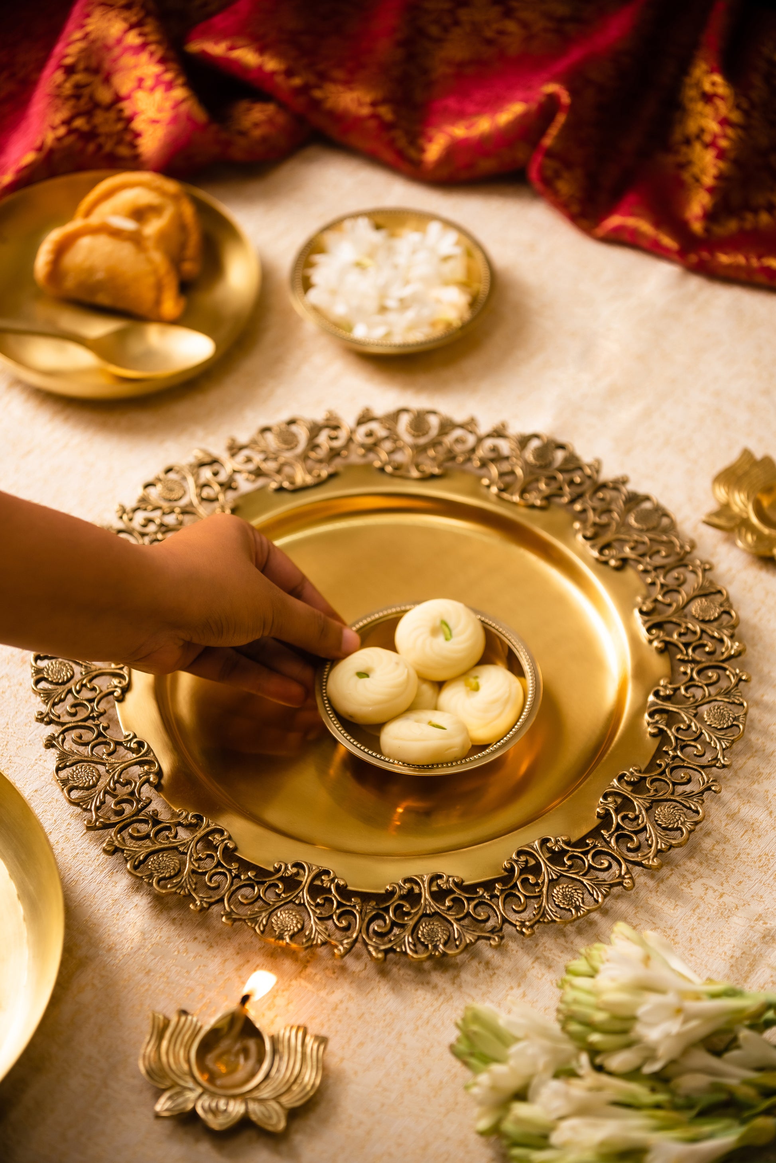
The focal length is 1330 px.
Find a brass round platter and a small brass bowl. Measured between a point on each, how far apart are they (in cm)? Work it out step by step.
Brass round platter: pixel (411, 827), depth: about 65.5 cm
Small brass bowl: pixel (492, 652), depth: about 70.7 cm
Difference across the image: about 9.4 cm
Depth difference = 70.7 - 65.5 = 5.2 cm
Distance = sqrt(difference across the image^2 + depth difference^2) = sqrt(9.4^2 + 5.2^2) = 10.7 cm
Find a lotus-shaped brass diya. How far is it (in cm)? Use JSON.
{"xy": [231, 1068], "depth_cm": 58.4}
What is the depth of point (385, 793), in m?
0.667
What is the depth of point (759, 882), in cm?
65.4
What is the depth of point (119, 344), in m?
0.862
